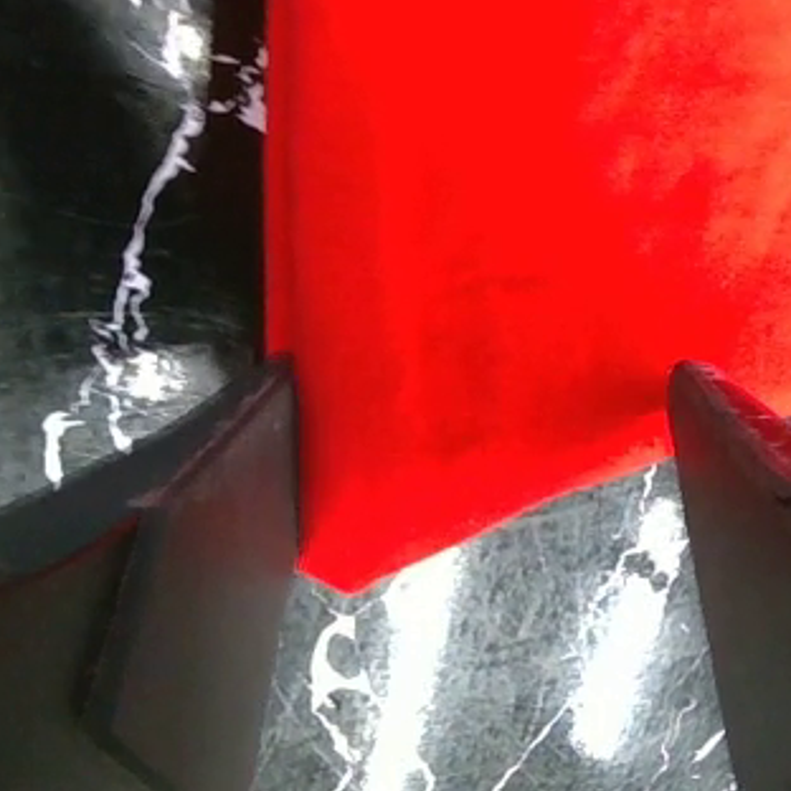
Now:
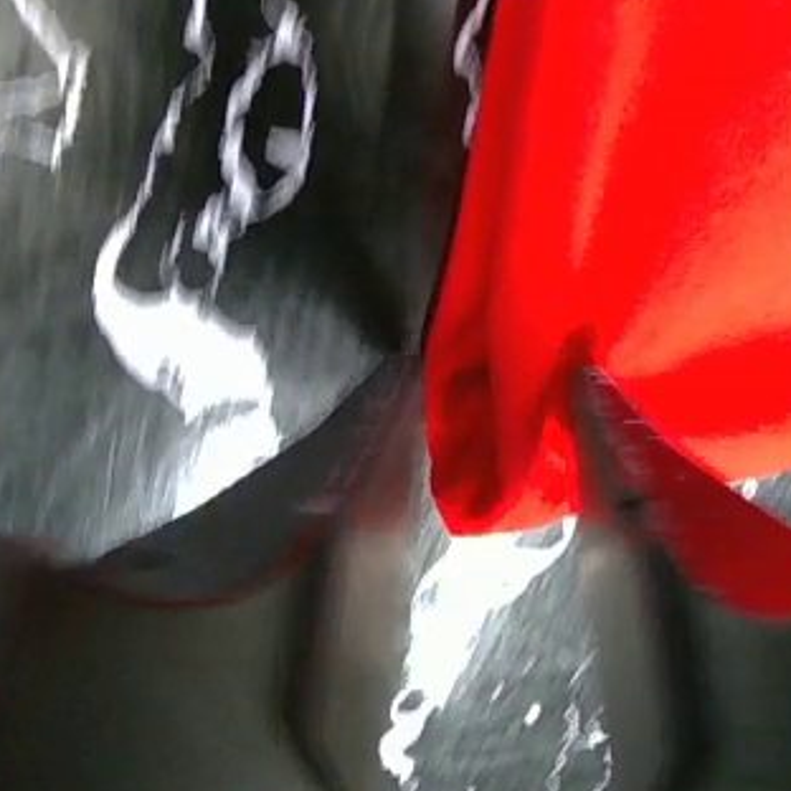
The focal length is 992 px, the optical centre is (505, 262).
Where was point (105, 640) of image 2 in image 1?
on the gripper
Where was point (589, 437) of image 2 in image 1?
on the gripper
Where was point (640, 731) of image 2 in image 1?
on the gripper
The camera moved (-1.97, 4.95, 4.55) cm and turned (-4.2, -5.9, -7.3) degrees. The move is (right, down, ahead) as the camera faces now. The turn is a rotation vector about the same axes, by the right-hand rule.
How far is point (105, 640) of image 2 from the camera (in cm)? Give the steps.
Match in image 1: it moves with the camera, so can't triangulate
Depth by eye ≈ 4.1 cm
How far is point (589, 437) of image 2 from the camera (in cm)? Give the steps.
Match in image 1: it moves with the camera, so can't triangulate
Depth by eye ≈ 11.7 cm
